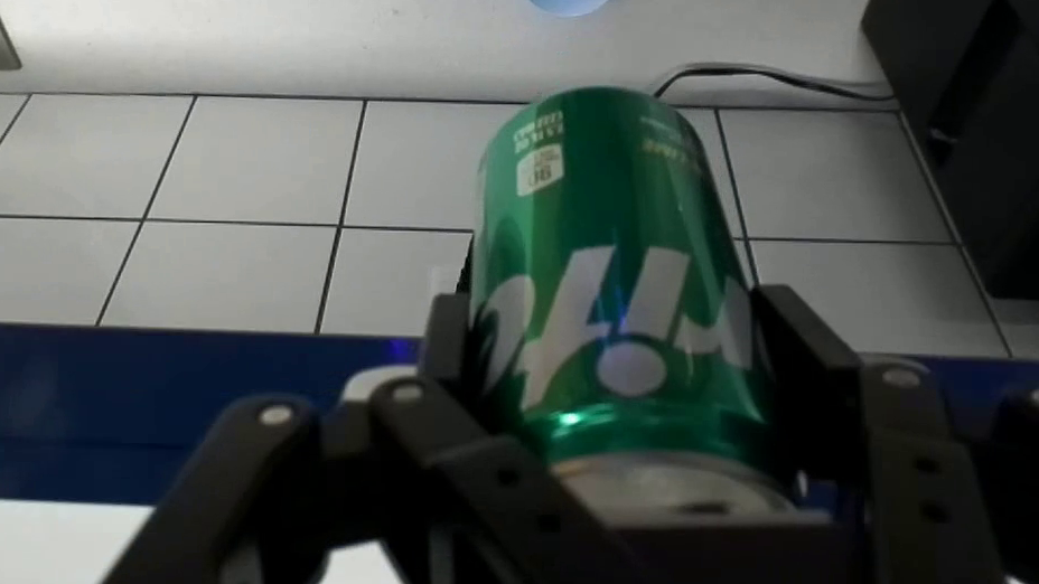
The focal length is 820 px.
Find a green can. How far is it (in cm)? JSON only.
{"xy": [624, 379], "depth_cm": 12.5}
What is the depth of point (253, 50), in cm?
91.1
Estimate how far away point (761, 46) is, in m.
0.858
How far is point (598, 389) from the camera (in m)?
0.125
